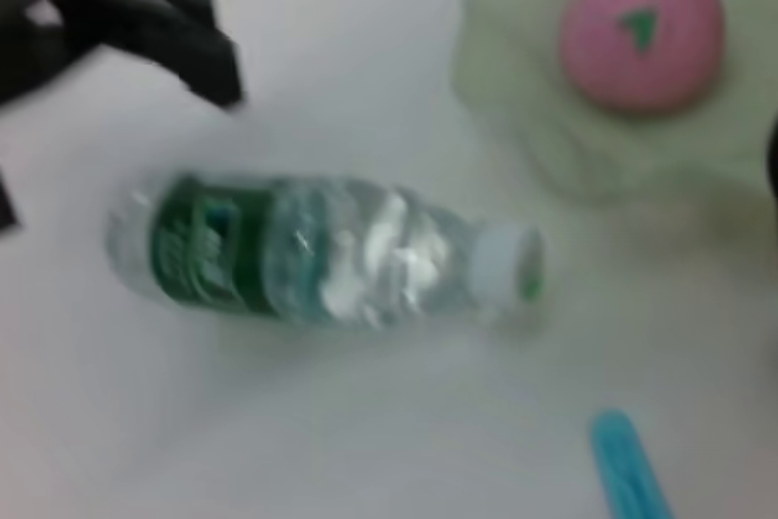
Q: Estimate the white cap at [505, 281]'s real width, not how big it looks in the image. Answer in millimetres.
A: 26 millimetres.
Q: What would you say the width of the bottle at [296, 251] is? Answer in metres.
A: 0.06 metres.
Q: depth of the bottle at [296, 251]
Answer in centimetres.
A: 37 centimetres.
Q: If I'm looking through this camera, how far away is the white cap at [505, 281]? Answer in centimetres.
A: 35 centimetres.
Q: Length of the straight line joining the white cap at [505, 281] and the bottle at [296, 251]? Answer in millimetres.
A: 80 millimetres.
